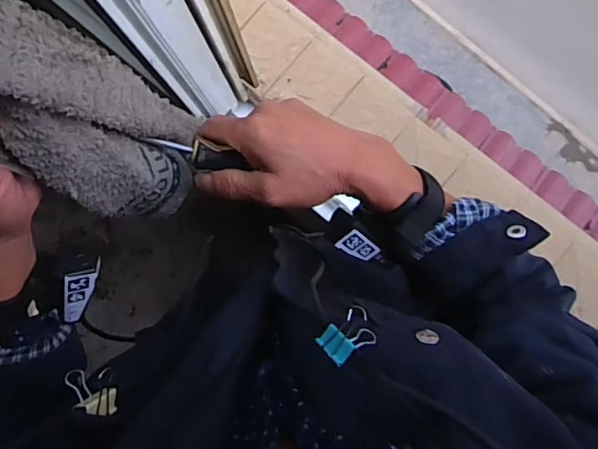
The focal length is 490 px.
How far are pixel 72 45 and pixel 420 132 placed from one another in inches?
22.09

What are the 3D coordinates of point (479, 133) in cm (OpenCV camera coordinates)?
(54.6, -27.5, 148.1)

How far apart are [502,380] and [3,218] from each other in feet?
1.007

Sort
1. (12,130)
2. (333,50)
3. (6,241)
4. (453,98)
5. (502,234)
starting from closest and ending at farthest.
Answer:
(12,130) < (6,241) < (502,234) < (333,50) < (453,98)

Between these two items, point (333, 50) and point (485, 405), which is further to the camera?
point (333, 50)

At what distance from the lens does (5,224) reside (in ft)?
0.970

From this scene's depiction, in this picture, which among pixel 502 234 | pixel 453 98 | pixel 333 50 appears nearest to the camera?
pixel 502 234

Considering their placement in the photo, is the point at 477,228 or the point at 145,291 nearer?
the point at 477,228

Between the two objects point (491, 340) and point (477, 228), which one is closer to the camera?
point (491, 340)

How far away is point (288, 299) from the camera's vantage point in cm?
34.6

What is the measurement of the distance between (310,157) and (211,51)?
0.269 m

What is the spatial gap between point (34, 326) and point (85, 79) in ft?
0.610

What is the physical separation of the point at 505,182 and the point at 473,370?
532mm

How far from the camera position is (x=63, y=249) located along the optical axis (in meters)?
1.440

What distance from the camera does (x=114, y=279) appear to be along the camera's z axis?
150.5 cm

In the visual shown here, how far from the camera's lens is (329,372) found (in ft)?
0.962

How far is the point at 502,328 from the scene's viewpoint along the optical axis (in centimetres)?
35.5

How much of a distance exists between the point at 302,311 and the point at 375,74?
53.8 cm

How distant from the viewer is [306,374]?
301mm

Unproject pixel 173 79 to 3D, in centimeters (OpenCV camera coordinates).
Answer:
(-13.9, -16.1, 54.3)

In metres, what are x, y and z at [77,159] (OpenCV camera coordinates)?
(-0.137, -0.040, 0.302)

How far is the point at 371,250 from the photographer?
1.384 feet

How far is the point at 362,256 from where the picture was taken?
1.389 feet
